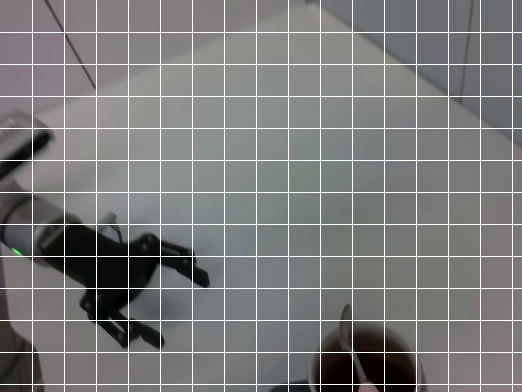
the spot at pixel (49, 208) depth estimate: 48.8 cm
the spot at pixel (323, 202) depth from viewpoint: 56.2 cm
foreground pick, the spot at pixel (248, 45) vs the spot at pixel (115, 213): The spot at pixel (115, 213)
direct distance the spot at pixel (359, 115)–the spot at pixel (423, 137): 9.1 cm
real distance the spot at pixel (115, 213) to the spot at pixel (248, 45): 36.6 cm
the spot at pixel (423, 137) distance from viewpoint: 59.7 cm
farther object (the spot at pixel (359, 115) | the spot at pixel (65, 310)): The spot at pixel (359, 115)
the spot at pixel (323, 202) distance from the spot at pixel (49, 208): 28.7 cm
